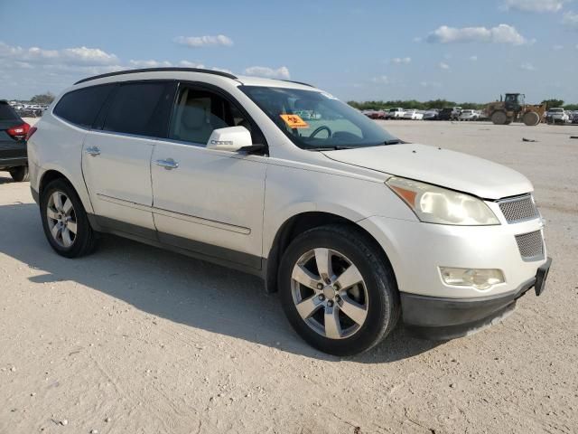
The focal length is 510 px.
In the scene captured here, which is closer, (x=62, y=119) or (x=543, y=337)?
(x=543, y=337)

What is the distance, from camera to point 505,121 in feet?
144

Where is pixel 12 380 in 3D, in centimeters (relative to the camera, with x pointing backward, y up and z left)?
(-293, -93, 159)

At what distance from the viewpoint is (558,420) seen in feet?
8.63

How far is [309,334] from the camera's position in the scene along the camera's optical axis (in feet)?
11.0

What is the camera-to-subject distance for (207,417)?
2.63m

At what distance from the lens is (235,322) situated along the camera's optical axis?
3.76m

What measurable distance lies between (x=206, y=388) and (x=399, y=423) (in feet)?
3.52

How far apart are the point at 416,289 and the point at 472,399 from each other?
0.66 metres

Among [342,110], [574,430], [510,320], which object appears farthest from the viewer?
[342,110]

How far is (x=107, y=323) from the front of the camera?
3.68 meters

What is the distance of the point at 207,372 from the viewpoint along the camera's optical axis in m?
3.05

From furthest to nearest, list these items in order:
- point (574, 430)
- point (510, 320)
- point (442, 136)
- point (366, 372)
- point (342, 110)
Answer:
point (442, 136) → point (342, 110) → point (510, 320) → point (366, 372) → point (574, 430)

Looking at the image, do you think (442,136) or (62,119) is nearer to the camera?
(62,119)

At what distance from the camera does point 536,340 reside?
3484mm

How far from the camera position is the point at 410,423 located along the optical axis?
2621 millimetres

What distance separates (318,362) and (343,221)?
2.95 ft

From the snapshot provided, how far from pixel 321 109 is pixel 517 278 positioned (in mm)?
2048

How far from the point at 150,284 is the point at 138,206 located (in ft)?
2.27

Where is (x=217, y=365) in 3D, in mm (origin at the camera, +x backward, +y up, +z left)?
(-3137, -913, 441)

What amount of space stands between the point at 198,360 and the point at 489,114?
155ft

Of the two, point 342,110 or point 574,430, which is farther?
point 342,110

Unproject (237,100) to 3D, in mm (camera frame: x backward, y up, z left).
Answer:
(-3811, 867, 381)
